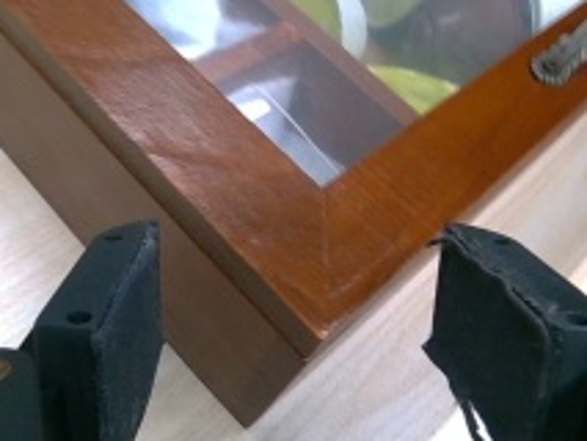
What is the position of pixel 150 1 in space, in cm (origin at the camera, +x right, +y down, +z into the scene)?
(-3.5, -5.3, 14.4)

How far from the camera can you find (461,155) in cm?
13.2

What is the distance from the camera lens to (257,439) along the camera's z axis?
0.145 m

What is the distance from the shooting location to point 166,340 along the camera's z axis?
0.501ft

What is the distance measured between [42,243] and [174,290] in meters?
0.050

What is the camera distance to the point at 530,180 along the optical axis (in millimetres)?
226

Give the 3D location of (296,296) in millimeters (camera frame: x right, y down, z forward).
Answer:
(0, 13, 106)

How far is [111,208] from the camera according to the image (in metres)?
0.135

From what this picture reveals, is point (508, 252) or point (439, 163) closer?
point (508, 252)

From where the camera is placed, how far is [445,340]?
0.097 meters

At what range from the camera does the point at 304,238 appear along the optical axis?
4.41 inches

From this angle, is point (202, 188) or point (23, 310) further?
point (23, 310)

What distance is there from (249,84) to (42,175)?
0.203 ft

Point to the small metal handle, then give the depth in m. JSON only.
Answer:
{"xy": [585, 39], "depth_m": 0.164}

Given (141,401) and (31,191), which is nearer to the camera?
(141,401)

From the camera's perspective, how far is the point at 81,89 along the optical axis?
118 millimetres

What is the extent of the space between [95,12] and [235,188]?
0.052m
